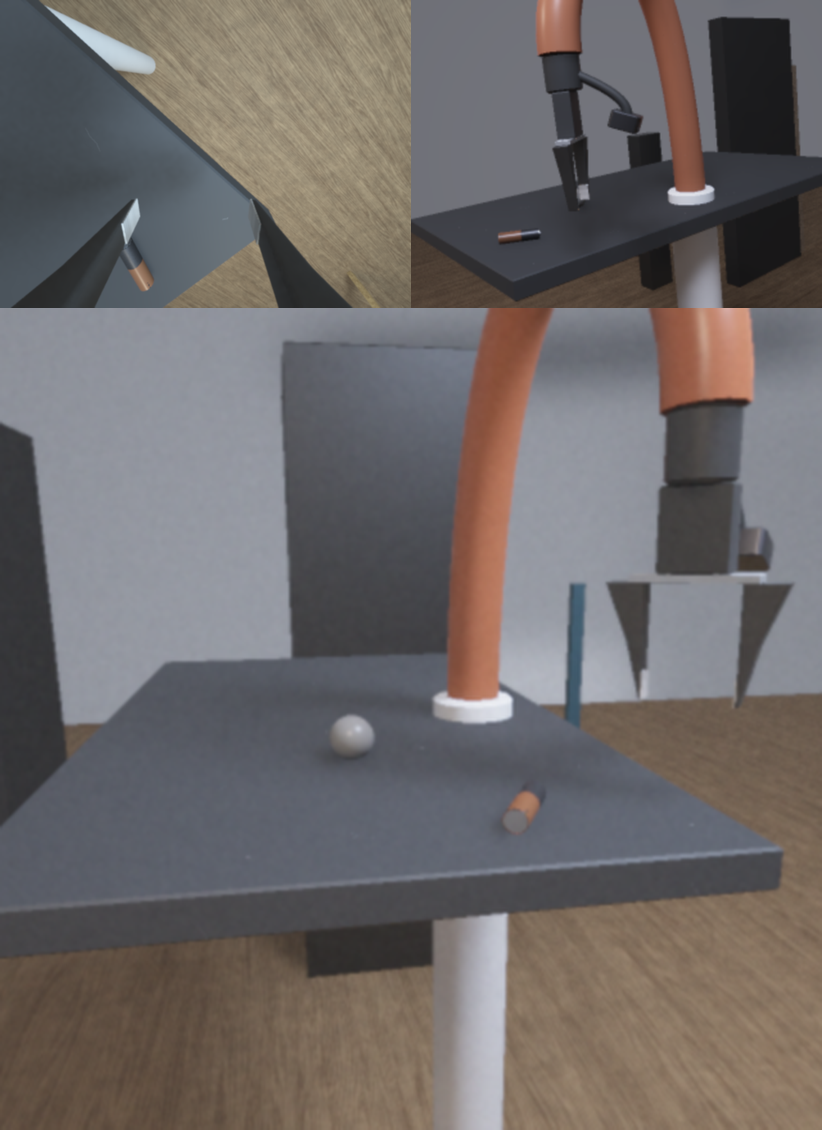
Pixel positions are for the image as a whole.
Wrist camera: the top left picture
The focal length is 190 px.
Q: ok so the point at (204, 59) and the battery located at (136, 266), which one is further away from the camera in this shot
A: the point at (204, 59)
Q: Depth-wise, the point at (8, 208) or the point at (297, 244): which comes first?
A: the point at (8, 208)
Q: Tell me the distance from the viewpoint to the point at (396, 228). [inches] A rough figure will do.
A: 55 in
